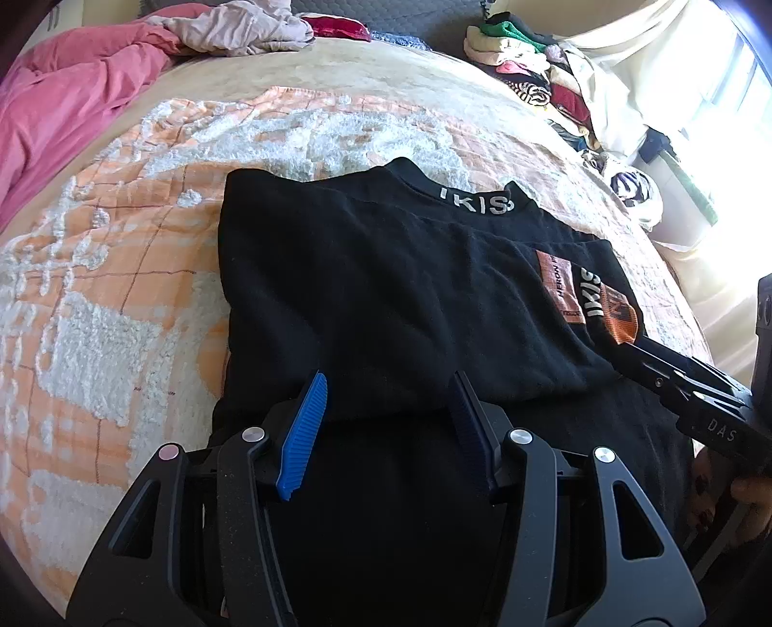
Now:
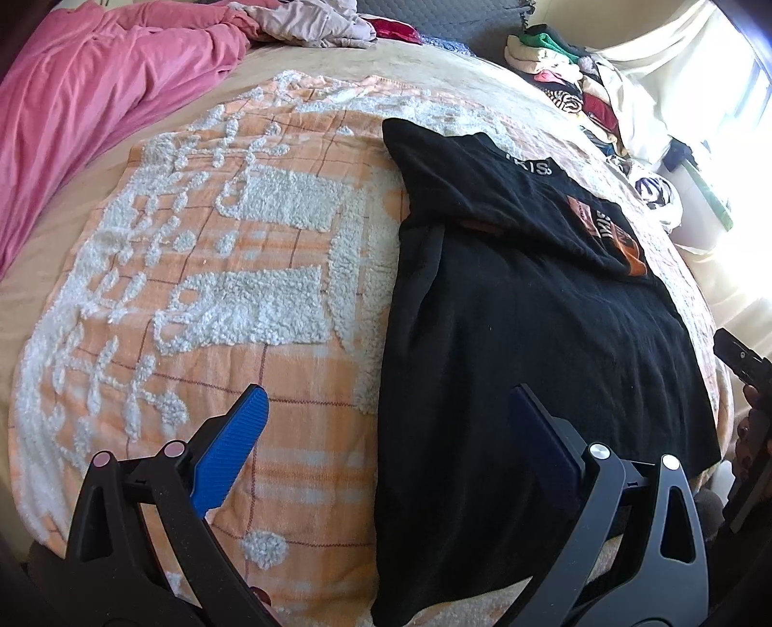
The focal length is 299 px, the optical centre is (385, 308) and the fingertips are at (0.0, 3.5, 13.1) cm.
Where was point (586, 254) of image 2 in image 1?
[559, 387]
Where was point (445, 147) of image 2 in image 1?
[309, 219]
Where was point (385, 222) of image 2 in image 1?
[197, 400]
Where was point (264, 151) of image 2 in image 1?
[82, 264]
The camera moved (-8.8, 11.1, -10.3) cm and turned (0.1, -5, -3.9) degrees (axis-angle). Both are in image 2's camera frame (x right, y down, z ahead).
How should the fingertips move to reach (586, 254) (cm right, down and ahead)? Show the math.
In image 1: (559, 387)
Lens distortion: too large to triangulate
Estimated depth ≈ 25.0 cm
Right of the camera ≈ 20.5 cm
Down from the camera ≈ -5.4 cm
Offset = (right, down, depth) - fingertips = (20.5, -5.4, 25.0) - (0.0, 3.5, 13.1) = (20.5, -8.9, 11.9) cm
Is that point where the fingertips would close? no
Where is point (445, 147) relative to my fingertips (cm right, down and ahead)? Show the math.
In image 1: (309, 219)
Lens distortion: too large to triangulate
Estimated depth ≈ 26.8 cm
Right of the camera ≈ 6.1 cm
Down from the camera ≈ -16.3 cm
Offset = (right, down, depth) - fingertips = (6.1, -16.3, 26.8) - (0.0, 3.5, 13.1) = (6.1, -19.8, 13.7) cm
Is that point where the fingertips would close? no
